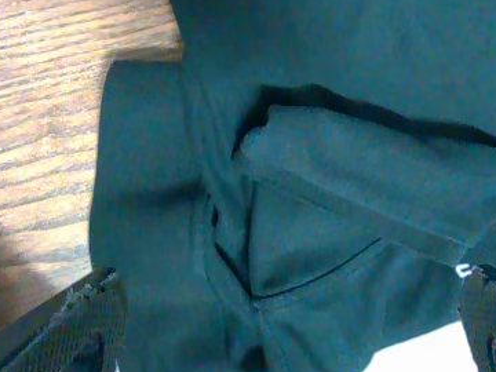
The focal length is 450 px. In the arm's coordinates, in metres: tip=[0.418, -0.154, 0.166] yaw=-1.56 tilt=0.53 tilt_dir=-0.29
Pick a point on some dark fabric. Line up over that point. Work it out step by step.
Dark fabric: pixel (444, 102)
Where the gripper would land: (244, 205)
Error right in the image ≈ 0.128 m
Error up in the image ≈ 0.063 m
Image right, in the arm's axes = (cos(yaw), sin(yaw)) = (cos(-1.56), sin(-1.56)) = (0.011, -1.000)
Image up, in the arm's axes = (-sin(yaw), cos(yaw)) = (1.000, 0.011)
Move = error right × image right + error up × image up = 0.128 × (0.011, -1.000) + 0.063 × (1.000, 0.011) = (0.064, -0.127) m
Goal = tip + move = (0.418, -0.154) + (0.064, -0.127) = (0.482, -0.281) m
Length of the move = √(0.064² + (-0.127)²) = 0.142 m
Lined up before the move (within 0.02 m)? 0.142 ≥ 0.02, so no
